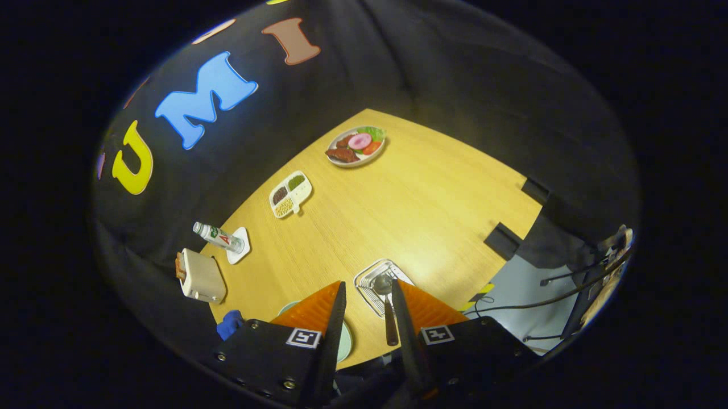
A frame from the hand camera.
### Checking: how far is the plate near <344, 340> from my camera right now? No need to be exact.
0.29 m from the camera.

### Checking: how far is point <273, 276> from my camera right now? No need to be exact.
0.44 m from the camera.

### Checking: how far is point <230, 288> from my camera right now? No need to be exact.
0.45 m from the camera.

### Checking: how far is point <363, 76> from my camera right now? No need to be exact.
0.60 m from the camera.

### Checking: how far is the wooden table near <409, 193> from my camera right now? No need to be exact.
0.47 m from the camera.

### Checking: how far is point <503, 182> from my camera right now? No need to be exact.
0.40 m from the camera.

